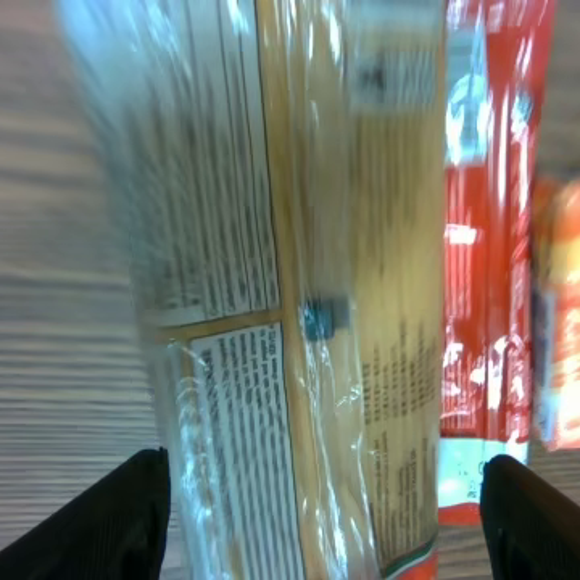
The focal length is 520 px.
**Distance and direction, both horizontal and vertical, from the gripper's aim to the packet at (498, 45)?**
right 4.0 centimetres, up 7.2 centimetres

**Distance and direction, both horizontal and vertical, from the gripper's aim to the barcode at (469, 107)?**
right 3.4 centimetres, up 5.8 centimetres

